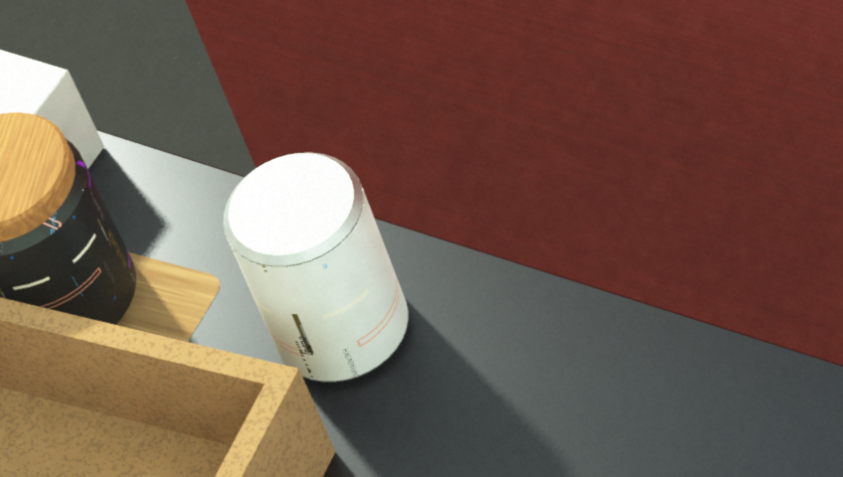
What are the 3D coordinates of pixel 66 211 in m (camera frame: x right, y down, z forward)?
(-0.187, -0.014, 1.568)

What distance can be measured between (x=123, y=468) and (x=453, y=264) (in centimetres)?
20.9

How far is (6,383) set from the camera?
1.623 m

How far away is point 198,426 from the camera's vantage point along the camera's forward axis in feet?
5.145

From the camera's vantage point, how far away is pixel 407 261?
162.5 centimetres

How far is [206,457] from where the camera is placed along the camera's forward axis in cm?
156.9

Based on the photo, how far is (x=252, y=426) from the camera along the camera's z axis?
58.38 inches

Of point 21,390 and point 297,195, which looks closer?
point 297,195

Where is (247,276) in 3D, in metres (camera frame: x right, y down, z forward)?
(-0.090, 0.020, 1.533)

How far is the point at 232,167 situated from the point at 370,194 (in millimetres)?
514

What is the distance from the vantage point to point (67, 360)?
5.150 feet

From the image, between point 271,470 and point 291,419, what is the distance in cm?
2.8

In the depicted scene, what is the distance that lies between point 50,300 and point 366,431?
0.612ft

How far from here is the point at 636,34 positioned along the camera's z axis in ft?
6.456

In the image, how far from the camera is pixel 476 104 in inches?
84.27

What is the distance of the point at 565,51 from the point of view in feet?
6.651

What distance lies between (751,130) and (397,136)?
343mm

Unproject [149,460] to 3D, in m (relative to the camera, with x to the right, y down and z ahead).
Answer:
(-0.144, 0.118, 1.576)

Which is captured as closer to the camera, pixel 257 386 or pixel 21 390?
pixel 257 386

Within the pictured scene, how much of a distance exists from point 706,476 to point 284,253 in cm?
24.0
